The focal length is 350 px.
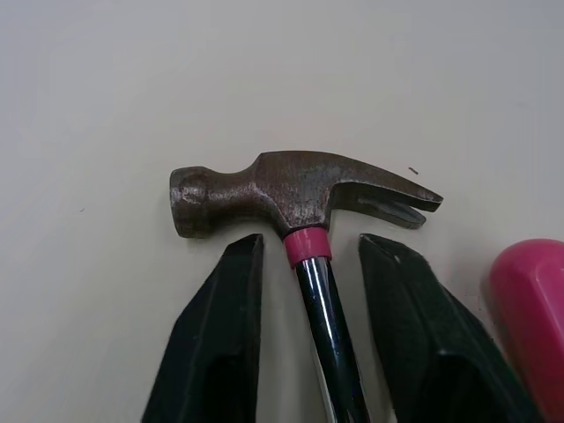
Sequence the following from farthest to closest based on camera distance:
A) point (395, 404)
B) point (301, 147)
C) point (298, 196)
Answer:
point (301, 147) > point (298, 196) > point (395, 404)

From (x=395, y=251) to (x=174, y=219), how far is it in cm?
6.1

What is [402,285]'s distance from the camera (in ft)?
0.233

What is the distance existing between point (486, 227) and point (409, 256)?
51 millimetres

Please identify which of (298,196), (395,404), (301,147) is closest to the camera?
(395,404)

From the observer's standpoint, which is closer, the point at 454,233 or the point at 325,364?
the point at 325,364

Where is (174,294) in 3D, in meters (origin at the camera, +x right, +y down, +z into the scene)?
(-0.034, 0.026, 0.107)

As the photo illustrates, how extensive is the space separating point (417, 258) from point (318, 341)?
0.031 meters

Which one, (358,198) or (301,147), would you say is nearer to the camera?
(358,198)

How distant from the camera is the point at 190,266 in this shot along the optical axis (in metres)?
0.111

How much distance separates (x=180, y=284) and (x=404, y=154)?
0.092 m

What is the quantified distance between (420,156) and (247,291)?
9.0 cm

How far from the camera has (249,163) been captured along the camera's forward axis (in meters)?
0.127

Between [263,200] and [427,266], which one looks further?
[263,200]

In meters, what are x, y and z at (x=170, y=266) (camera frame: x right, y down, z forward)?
(-0.036, 0.017, 0.111)

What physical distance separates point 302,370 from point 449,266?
0.184 ft

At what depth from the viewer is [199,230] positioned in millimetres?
101

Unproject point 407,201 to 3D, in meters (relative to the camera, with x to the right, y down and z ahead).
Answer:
(0.036, -0.003, 0.101)

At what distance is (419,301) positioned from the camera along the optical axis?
66mm

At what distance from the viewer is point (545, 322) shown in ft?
0.257

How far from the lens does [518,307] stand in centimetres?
8.4

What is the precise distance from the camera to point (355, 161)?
101 millimetres

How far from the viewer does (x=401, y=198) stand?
10.1 centimetres
